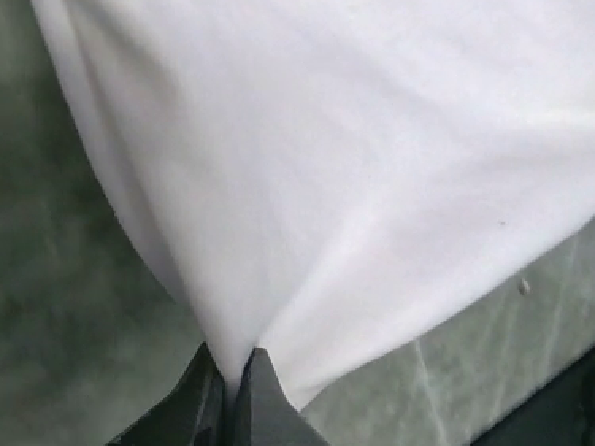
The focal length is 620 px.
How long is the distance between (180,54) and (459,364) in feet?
0.736

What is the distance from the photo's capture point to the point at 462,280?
0.215 metres

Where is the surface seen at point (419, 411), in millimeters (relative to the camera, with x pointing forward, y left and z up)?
(299, -60, -92)

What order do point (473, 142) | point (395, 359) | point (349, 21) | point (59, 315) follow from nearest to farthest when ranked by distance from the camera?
point (59, 315), point (349, 21), point (473, 142), point (395, 359)

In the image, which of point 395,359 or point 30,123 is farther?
point 395,359

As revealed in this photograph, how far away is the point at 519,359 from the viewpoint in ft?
1.166

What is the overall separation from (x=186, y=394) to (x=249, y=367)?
0.067 ft

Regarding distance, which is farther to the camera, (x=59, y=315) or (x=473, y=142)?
(x=473, y=142)

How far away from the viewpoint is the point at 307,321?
6.70 inches

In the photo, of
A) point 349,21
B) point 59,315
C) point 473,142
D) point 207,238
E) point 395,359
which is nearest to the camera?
point 207,238

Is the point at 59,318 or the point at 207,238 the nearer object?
the point at 207,238

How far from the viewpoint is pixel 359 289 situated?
0.186 meters

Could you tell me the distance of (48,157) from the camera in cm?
16.8

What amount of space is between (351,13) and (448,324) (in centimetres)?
16.2

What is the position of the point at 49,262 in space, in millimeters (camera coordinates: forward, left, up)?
(172, 70, -11)

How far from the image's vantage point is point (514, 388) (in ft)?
1.172

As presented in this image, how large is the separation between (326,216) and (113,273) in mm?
66

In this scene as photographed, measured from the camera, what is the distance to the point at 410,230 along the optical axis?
0.682ft

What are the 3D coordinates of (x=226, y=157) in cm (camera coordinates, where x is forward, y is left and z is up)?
(16.3, 1.9, 1.7)

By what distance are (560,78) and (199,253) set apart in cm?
20.3

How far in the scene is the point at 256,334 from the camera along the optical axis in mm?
148

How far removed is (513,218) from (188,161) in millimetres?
139

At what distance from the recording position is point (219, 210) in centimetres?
15.5
